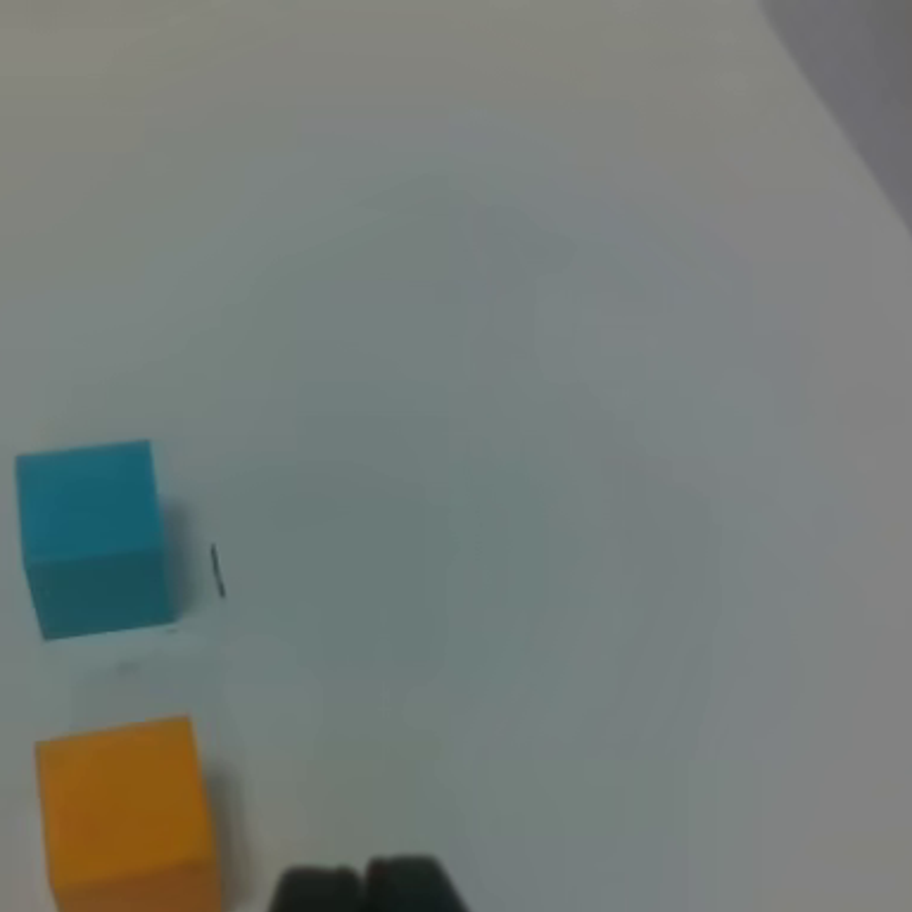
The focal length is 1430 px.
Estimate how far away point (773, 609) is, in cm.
43.7
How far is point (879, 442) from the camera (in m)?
0.478
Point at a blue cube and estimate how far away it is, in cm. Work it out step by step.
Location: (89, 499)
Edge pixels: (81, 450), (105, 631)
Apparent size = sqrt((105 - 81)**2 + (631 - 450)**2) = 183 px
Actual size ~ 5.4 cm
Depth = focal length * actual size / apparent size = 1430 * 5.4 / 183 = 42.2 cm
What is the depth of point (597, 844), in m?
0.391
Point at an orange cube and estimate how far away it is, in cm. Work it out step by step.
Location: (131, 849)
Edge pixels: (46, 848), (209, 817)
Apparent size = sqrt((209 - 46)**2 + (848 - 817)**2) = 166 px
Actual size ~ 4.0 cm
Depth = focal length * actual size / apparent size = 1430 * 4.0 / 166 = 34.5 cm
